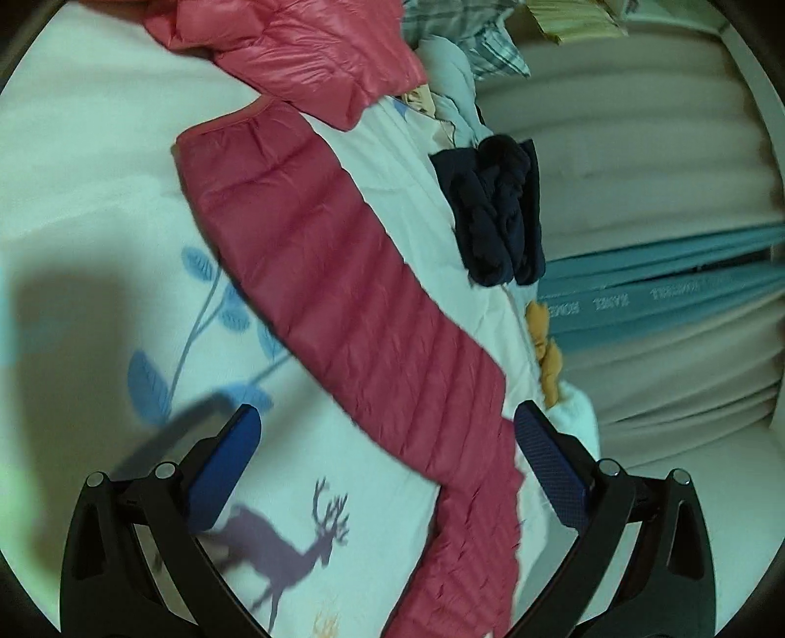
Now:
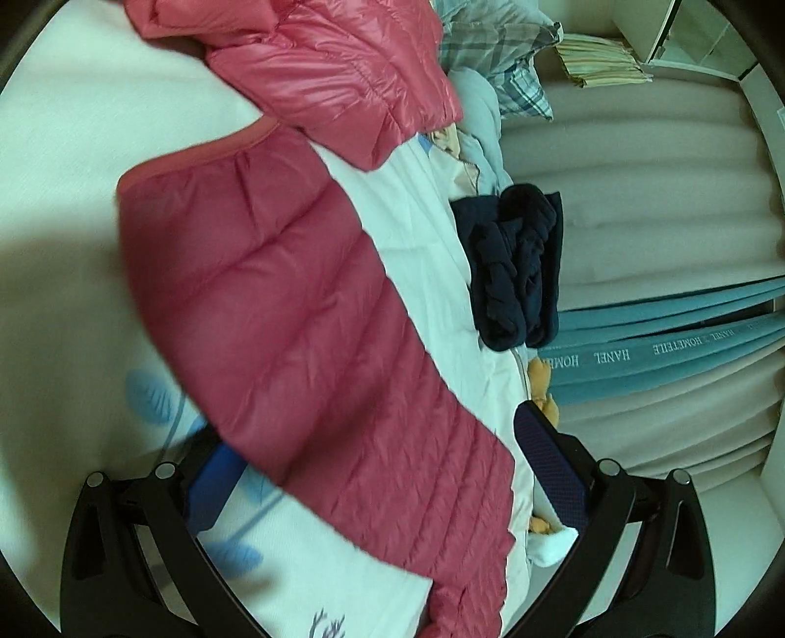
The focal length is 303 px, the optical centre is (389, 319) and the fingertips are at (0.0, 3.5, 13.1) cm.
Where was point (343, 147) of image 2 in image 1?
[323, 113]
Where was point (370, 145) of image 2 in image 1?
[344, 109]
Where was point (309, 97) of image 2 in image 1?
[293, 79]
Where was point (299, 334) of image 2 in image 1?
[297, 226]
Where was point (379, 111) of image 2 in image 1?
[348, 82]
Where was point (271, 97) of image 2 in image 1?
[266, 82]
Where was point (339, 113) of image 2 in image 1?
[316, 87]
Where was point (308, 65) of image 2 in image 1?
[289, 56]
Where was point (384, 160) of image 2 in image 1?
[357, 121]
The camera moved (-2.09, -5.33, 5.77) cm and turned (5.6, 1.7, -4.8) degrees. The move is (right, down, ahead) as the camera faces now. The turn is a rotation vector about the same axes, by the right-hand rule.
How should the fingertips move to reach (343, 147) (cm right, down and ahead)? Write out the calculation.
Same point in image 1: (323, 113)
Lens distortion: too large to triangulate
Depth by eye: about 20.6 cm
Right of the camera: about -3.5 cm
Down from the camera: about -13.3 cm
Offset = (right, down, depth) - fingertips = (-3.5, -13.3, 20.6) - (0.0, 3.5, 13.1) = (-3.5, -16.8, 7.5) cm
Is that point where the fingertips would close? no
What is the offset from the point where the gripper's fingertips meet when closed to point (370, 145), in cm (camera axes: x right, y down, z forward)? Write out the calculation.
Same point in image 1: (344, 109)
Lens distortion: too large to triangulate
Depth by eye: about 21.9 cm
Right of the camera: about -1.6 cm
Down from the camera: about -14.3 cm
Offset = (right, down, depth) - fingertips = (-1.6, -14.3, 21.9) - (0.0, 3.5, 13.1) = (-1.6, -17.8, 8.8) cm
Is that point where the fingertips would close? no
